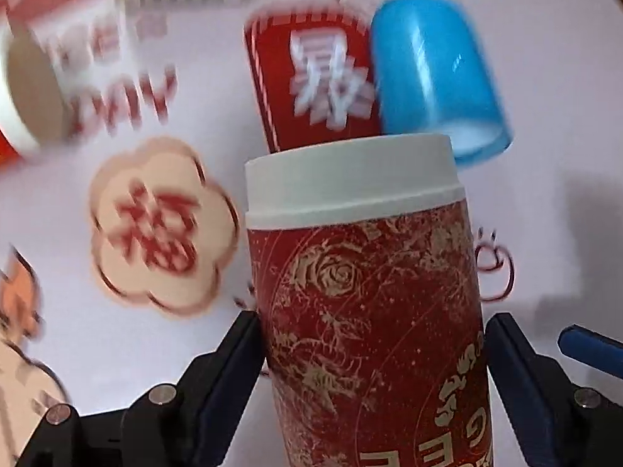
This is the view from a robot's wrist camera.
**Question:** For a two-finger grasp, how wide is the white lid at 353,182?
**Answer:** 2.0 cm.

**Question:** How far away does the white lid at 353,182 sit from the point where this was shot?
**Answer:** 9.4 cm.

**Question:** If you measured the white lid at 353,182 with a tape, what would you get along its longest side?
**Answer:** 5.8 cm.

